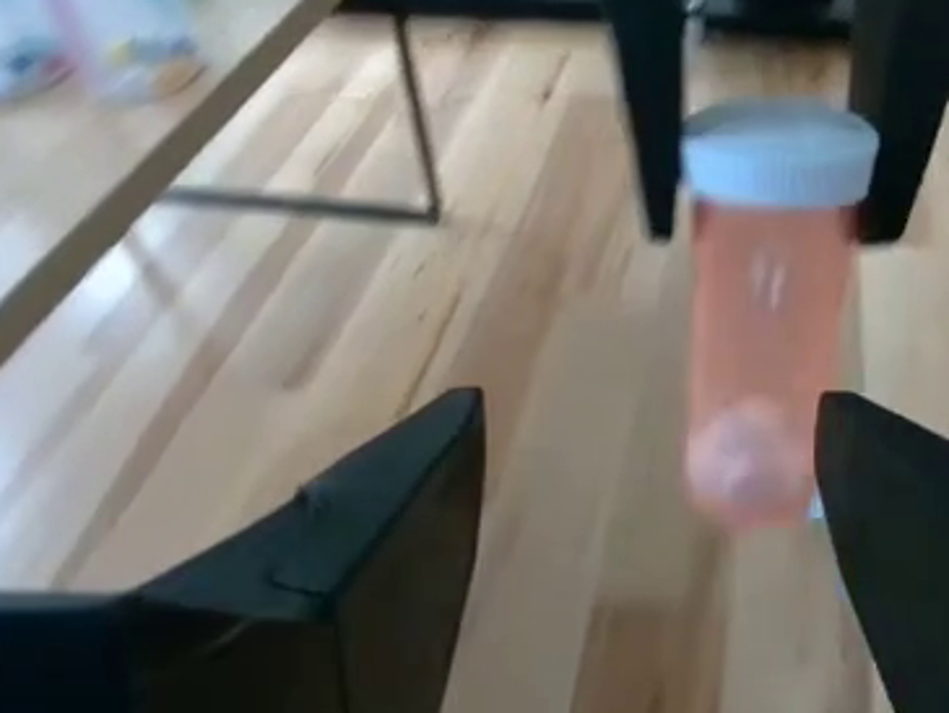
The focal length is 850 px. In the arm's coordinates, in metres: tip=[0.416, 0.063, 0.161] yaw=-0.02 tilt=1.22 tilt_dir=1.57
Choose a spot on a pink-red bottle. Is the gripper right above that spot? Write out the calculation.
Pink-red bottle: at (776, 318)
Going straight down, the gripper lands: below the picture
Gap right in the picture: about 0.018 m
Gap up in the picture: about 0.019 m
Picture right, in the arm's axes = (cos(yaw), sin(yaw)) = (cos(-0.02), sin(-0.02)) = (1.000, -0.020)
Picture up, in the arm's axes = (-sin(yaw), cos(yaw)) = (0.020, 1.000)
Move = gap right * picture right + gap up * picture up = 0.018 * (1.000, -0.020) + 0.019 * (0.020, 1.000) = (0.018, 0.019) m
Goal = tip + move = (0.416, 0.063) + (0.018, 0.019) = (0.434, 0.082) m
Length of the move = sqrt(0.018^2 + 0.019^2) = 0.026 m
Lined up (within 0.02 m)? 0.026 >= 0.02, so no
